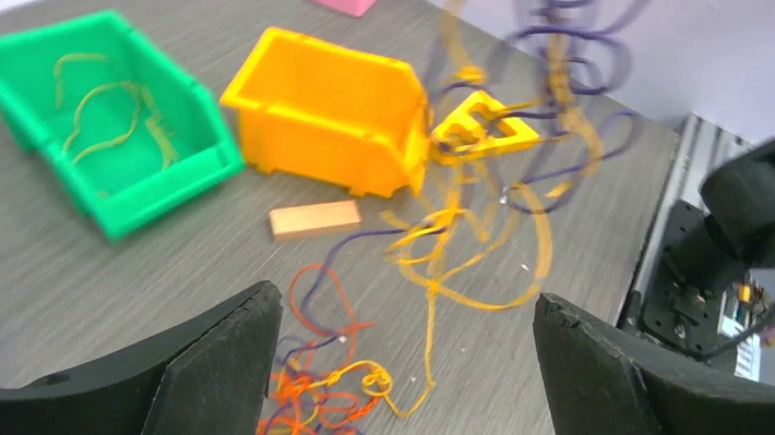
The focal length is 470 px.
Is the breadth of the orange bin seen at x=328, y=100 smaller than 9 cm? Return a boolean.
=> false
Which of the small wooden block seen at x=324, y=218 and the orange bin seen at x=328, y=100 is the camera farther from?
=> orange bin
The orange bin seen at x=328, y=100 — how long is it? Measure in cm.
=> 18.9
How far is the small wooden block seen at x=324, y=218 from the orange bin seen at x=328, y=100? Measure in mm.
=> 152
